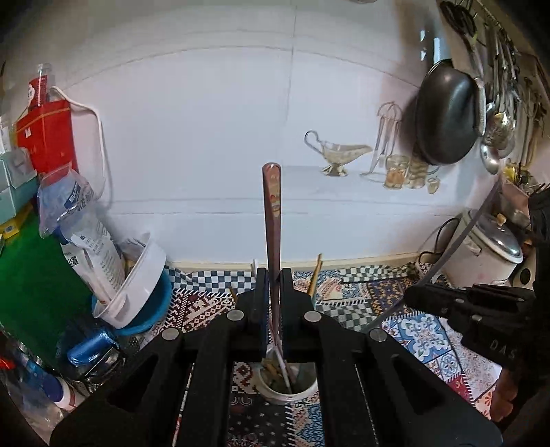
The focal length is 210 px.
**Could you estimate how far the surface at (366, 66) is from the camera? In inches, please.**
10 inches, roughly.

**please estimate depth for the surface at (264, 150)
In inches, please.**
Estimated at 13 inches.

**Let me know the depth of the surface at (393, 65). In inches, please.**
Around 10 inches.

**The surface at (152, 306) is how far from the camera? In inches, please.**
13 inches or so.

**What's farther from the viewpoint: the surface at (289, 204) or the surface at (196, 87)?**
The surface at (289, 204), I'd say.

**What is the distance between the surface at (196, 87) and the surface at (264, 150), measured point to point? In inches, please.**
My estimate is 6 inches.

**Depth to the surface at (244, 139), please. In inches, please.**
About 12 inches.

**What is the true 3D distance from the surface at (366, 66) to the surface at (289, 204)? In inches, please.**
They're about 12 inches apart.

